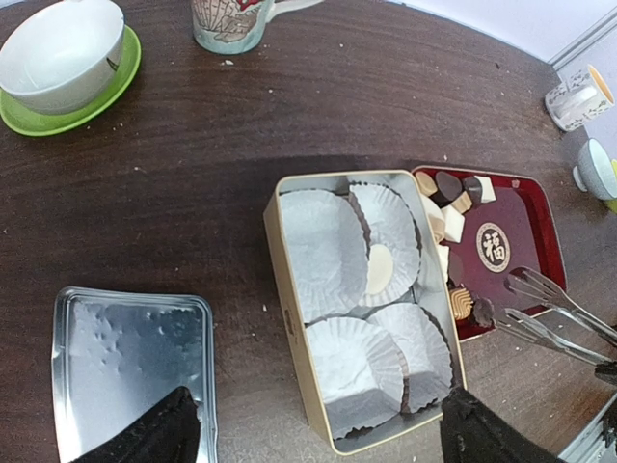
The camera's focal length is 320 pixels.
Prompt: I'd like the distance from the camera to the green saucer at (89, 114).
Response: Maybe 211mm.

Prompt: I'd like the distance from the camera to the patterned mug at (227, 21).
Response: Maybe 240mm.

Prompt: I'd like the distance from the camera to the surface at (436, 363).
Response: Maybe 240mm.

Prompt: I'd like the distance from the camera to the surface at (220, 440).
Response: Maybe 200mm.

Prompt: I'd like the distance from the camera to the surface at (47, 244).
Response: Maybe 193mm.

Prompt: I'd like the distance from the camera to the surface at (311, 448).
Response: Maybe 218mm.

